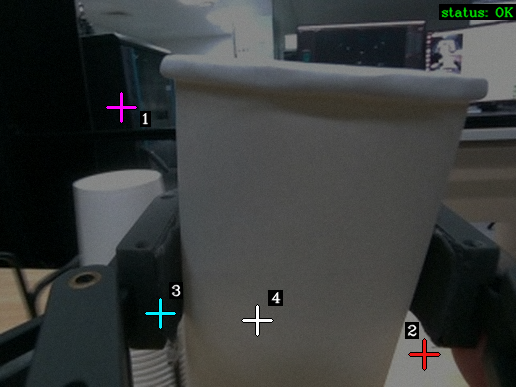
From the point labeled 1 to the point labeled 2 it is one hundred thirty-three centimetres.
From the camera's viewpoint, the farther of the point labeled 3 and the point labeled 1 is the point labeled 1.
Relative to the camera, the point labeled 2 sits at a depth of thirty-three centimetres.
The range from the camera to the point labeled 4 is seven centimetres.
